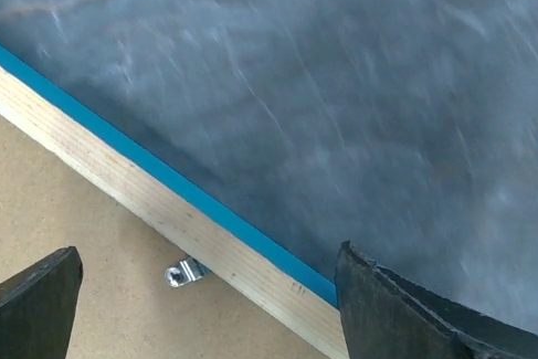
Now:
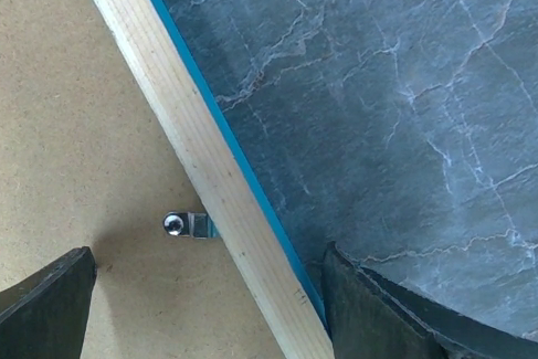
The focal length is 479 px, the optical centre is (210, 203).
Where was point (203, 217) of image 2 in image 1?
moved
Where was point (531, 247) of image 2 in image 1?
out of view
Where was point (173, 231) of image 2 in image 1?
moved
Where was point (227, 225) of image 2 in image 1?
moved
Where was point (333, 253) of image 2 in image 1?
on the gripper
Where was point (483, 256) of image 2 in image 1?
out of view
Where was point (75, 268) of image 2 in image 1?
on the gripper
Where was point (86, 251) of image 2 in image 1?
on the gripper
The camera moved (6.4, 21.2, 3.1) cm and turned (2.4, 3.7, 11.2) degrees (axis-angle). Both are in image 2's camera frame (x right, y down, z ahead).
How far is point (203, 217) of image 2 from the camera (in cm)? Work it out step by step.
In image 1: it moved, so can't triangulate
Estimated depth: about 15.4 cm
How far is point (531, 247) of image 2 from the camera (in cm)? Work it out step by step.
In image 1: out of view, so can't triangulate
Estimated depth: about 14.2 cm
